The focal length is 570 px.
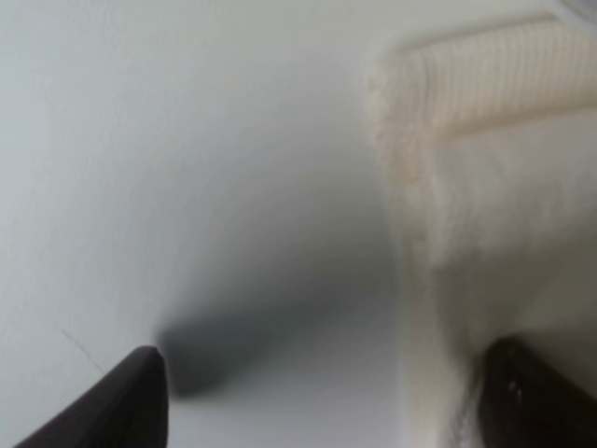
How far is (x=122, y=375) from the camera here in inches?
3.63

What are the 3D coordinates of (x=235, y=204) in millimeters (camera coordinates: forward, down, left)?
(105, -3, 11)

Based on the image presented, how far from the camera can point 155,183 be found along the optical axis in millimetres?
103

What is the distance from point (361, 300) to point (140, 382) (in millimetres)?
44

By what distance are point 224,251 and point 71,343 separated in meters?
0.04

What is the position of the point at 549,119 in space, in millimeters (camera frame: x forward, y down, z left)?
(97, -17, -43)

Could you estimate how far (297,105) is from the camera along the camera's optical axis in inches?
3.83

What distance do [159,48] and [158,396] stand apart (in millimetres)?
60

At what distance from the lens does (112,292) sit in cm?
11.3

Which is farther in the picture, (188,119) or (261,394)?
(261,394)

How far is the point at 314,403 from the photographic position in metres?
0.12

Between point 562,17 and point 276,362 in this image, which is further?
point 276,362

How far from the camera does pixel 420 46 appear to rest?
0.09 metres

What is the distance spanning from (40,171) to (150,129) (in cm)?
2.2

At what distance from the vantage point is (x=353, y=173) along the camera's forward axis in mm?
102

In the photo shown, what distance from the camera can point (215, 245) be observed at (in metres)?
0.11

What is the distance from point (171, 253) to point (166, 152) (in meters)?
0.02

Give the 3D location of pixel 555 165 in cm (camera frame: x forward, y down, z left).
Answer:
(9.8, -1.0, -4.4)

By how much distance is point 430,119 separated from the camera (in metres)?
0.10

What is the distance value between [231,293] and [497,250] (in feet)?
0.17

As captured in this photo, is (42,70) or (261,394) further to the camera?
(261,394)
